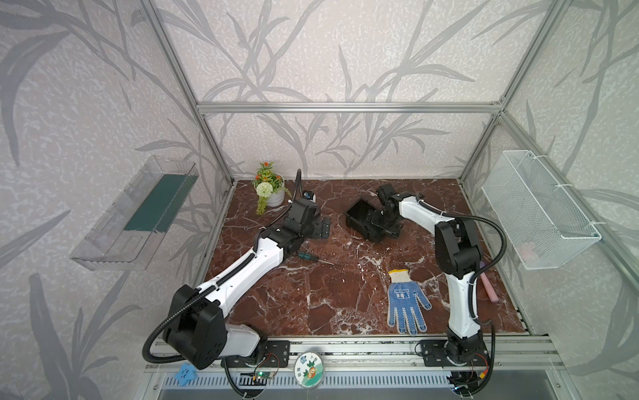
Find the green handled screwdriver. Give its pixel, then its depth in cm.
(305, 255), 94.3 cm
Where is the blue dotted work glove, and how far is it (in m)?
(405, 296), 0.863 m
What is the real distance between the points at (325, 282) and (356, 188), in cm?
49.0
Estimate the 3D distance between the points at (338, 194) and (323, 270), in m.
0.39
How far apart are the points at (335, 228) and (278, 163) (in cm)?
44.1
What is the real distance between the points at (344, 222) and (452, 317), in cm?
53.7
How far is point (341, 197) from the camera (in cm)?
116.4
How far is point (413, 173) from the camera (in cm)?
127.1
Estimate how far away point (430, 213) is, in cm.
64.8
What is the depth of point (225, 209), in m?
1.15
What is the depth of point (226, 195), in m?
1.24
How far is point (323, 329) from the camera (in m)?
0.80
